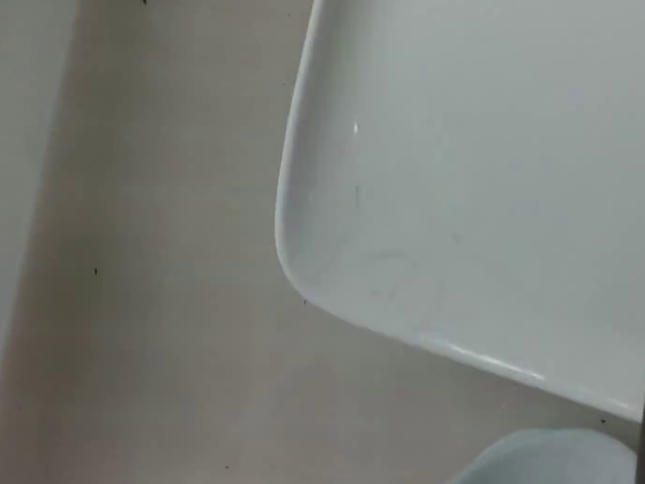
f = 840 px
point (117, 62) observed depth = 49 cm.
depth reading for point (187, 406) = 41 cm.
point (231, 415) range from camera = 41 cm.
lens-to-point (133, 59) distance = 49 cm.
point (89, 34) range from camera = 49 cm.
